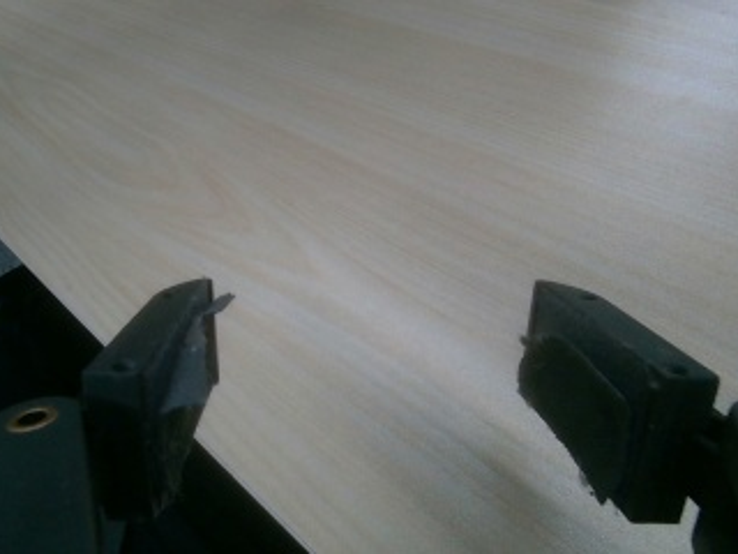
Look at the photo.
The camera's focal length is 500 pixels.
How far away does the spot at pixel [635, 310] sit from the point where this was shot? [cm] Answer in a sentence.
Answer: The estimated depth of the spot at pixel [635, 310] from the camera is 14.7 centimeters.
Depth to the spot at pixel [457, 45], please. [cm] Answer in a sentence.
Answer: The spot at pixel [457, 45] sits 22.4 centimeters from the camera.
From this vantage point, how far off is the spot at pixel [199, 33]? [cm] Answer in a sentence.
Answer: The depth of the spot at pixel [199, 33] is 26.3 centimeters.
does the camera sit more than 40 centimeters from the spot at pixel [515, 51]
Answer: no
